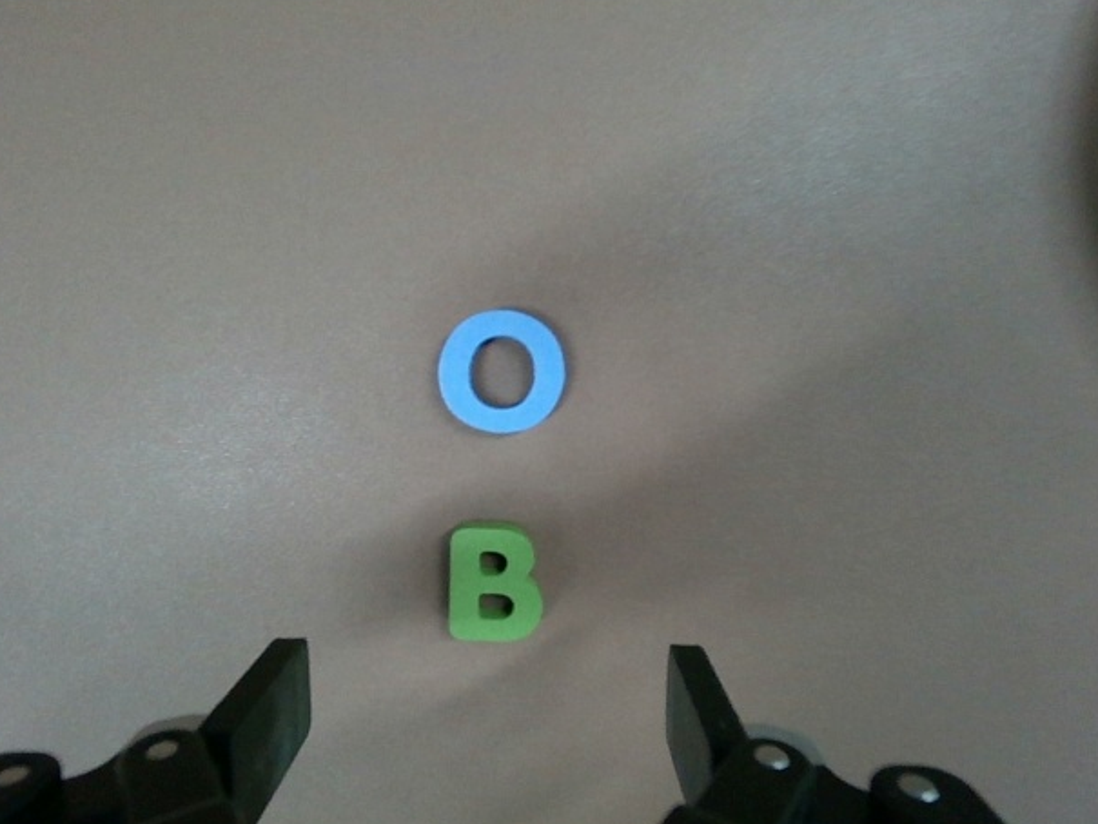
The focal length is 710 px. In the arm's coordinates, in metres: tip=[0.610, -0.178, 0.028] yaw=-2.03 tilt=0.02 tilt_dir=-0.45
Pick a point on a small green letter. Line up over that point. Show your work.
Small green letter: pixel (496, 598)
Spot straight below the gripper: (494, 641)
Error right in the picture ≈ 0.000 m
Error up in the picture ≈ 0.010 m
Picture right, in the arm's axes = (cos(yaw), sin(yaw)) = (cos(-2.03), sin(-2.03)) = (-0.443, -0.896)
Picture up, in the arm's axes = (-sin(yaw), cos(yaw)) = (0.896, -0.443)
Move = error right × picture right + error up × picture up = 0.000 × (-0.443, -0.896) + 0.010 × (0.896, -0.443) = (0.009, -0.004) m
Goal = tip + move = (0.610, -0.178) + (0.009, -0.004) = (0.619, -0.182) m
Distance to move = √(0.009² + (-0.004)²) = 0.010 m
Lined up already (within 0.02 m)? 0.010 < 0.02, so yes
